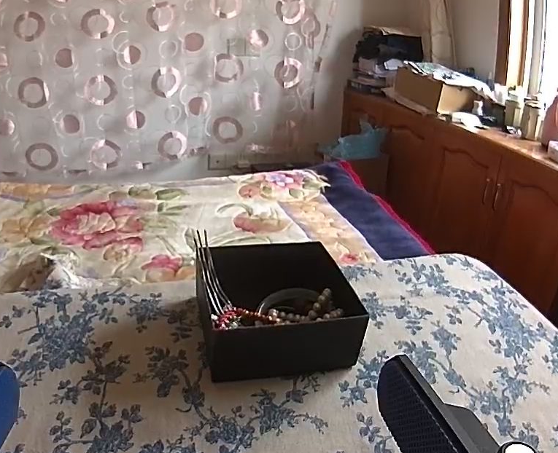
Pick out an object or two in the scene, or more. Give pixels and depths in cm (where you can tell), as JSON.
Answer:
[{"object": "red bead string", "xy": [235, 314]}, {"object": "black open box", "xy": [284, 331], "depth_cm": 33.3}, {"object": "wooden cabinet", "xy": [513, 207], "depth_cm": 144.8}, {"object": "flowered quilt", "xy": [112, 222], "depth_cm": 120.9}, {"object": "pearl string", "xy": [309, 306]}]

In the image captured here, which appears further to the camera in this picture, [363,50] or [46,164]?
[363,50]

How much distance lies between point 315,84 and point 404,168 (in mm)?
678

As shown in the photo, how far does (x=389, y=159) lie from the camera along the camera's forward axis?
2.095 meters

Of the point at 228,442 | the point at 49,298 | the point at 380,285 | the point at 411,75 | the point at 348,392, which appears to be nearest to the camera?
the point at 228,442

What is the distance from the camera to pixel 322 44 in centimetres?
221.5

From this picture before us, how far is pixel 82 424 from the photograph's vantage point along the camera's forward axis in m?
0.283

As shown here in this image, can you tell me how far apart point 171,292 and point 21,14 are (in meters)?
1.875

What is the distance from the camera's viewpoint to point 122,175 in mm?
2134

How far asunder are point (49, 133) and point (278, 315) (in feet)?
6.292

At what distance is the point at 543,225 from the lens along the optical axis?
4.356 ft

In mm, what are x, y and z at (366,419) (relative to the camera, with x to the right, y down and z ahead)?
(73, 148, 323)

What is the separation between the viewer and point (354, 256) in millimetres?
1156

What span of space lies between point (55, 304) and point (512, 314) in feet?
1.636

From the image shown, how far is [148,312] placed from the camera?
0.415m

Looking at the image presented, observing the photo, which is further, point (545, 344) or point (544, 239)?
point (544, 239)

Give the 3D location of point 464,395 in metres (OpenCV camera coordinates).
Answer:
(0.167, 0.143, 0.350)

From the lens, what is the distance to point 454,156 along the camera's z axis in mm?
1706
